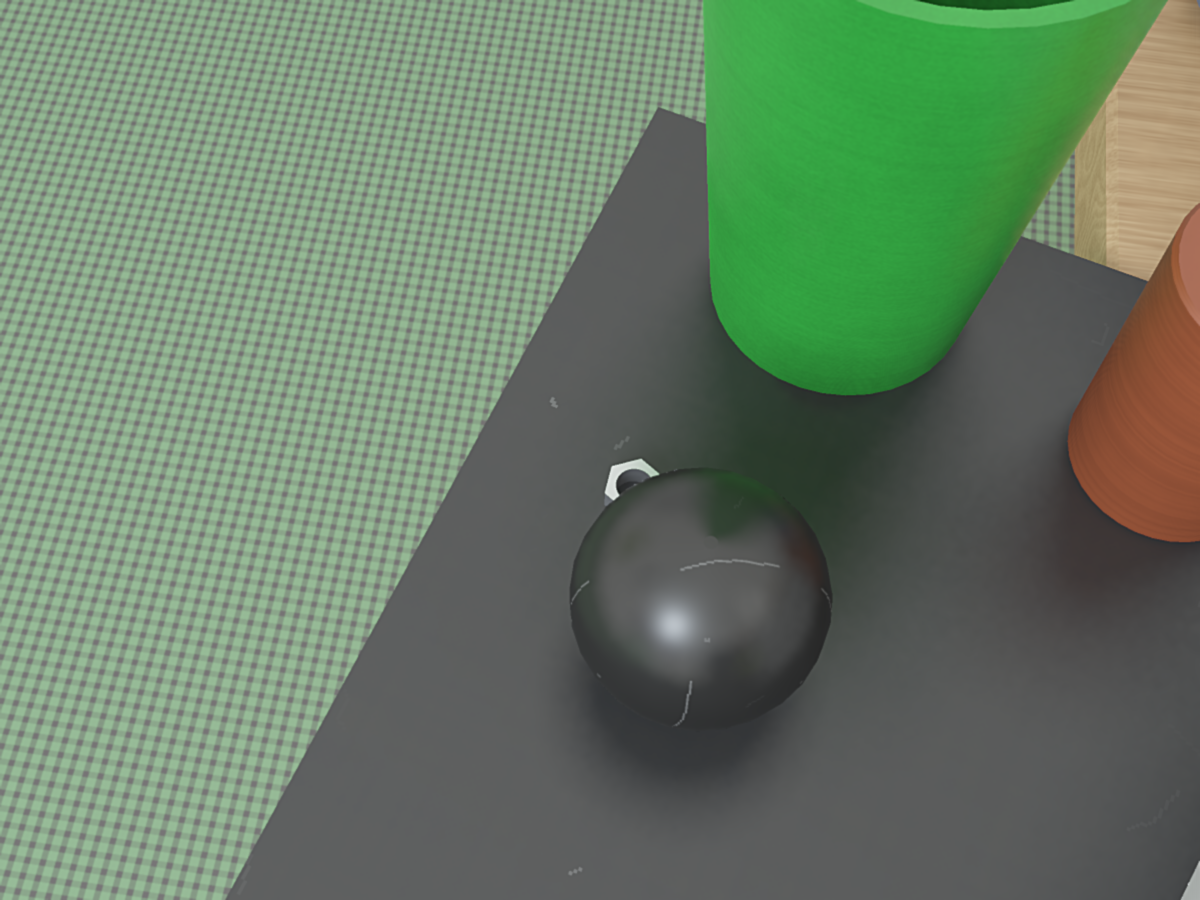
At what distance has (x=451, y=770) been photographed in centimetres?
27.1

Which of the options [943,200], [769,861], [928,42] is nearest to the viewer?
[928,42]

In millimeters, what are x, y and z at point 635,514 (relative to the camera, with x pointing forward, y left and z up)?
(252, -6, -10)

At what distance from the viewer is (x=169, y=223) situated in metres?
1.06

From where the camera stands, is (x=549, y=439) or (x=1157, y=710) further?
(x=549, y=439)

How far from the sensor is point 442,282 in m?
1.04

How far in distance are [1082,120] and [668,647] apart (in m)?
0.10

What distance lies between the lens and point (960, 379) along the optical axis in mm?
310

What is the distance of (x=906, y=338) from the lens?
0.29m

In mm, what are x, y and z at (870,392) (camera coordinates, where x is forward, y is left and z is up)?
(307, -52, 11)

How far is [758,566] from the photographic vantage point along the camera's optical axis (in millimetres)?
245

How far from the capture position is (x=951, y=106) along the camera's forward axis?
0.22 metres

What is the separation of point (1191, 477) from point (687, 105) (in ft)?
2.88

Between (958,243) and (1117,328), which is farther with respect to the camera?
(1117,328)

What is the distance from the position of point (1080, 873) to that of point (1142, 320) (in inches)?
3.60

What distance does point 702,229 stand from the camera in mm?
325

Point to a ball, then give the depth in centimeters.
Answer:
(700, 599), 24.3 centimeters

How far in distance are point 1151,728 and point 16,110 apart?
1.00 metres
